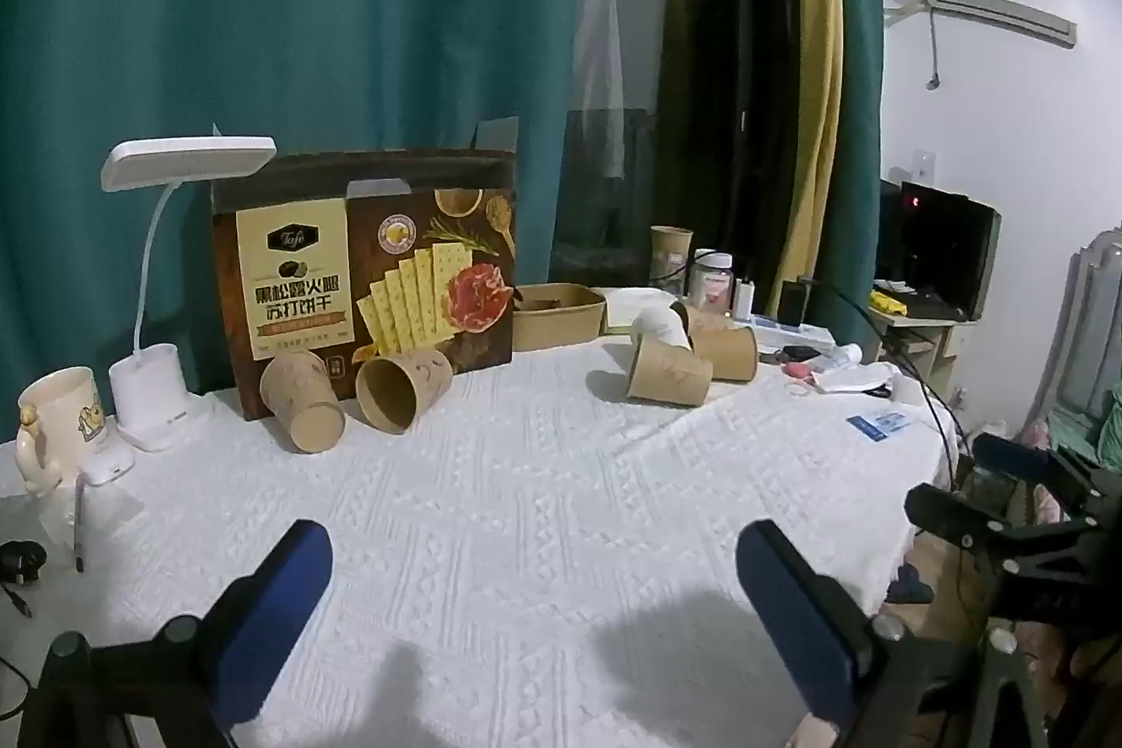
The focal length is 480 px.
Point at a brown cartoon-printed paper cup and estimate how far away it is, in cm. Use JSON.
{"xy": [670, 374], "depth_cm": 49.6}
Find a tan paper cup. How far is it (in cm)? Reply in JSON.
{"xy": [395, 388], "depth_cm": 47.8}
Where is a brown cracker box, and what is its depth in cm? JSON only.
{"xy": [343, 279], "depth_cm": 45.4}
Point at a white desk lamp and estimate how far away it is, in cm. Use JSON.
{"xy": [155, 413], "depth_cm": 39.5}
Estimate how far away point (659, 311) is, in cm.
60.7
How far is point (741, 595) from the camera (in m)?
0.285
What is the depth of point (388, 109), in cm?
53.5
